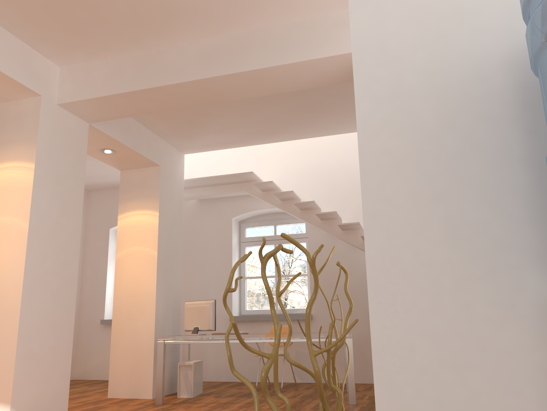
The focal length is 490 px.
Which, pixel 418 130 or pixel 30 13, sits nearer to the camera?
pixel 418 130

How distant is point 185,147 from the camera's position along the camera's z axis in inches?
281

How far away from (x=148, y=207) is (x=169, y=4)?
322cm

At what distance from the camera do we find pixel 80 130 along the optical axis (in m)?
5.11

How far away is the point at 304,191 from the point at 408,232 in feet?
22.6

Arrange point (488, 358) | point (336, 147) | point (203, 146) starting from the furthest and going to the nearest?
point (336, 147) > point (203, 146) > point (488, 358)

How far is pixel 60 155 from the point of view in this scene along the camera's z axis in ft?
15.7

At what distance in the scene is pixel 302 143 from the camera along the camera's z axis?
824 centimetres

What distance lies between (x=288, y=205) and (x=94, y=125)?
3.09 meters

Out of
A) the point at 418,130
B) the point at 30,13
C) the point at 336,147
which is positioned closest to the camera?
the point at 418,130

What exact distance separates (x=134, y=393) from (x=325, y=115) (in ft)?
13.8

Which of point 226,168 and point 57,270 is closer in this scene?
point 57,270

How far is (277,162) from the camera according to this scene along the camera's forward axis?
829cm

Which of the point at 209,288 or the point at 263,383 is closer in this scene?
the point at 263,383

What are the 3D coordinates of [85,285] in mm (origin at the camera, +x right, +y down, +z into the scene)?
(-3410, 1445, 8850)

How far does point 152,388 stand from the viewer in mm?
6005

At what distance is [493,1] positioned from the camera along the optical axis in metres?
1.22

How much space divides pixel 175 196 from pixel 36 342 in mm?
3128

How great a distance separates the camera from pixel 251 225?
8.52 meters

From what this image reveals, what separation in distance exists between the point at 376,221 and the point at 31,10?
396 centimetres

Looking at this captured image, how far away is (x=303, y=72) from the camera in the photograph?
4.30 metres

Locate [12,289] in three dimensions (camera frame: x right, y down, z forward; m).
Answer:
(-2.25, 0.72, 4.21)

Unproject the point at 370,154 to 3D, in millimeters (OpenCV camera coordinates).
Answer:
(242, -127, 1222)
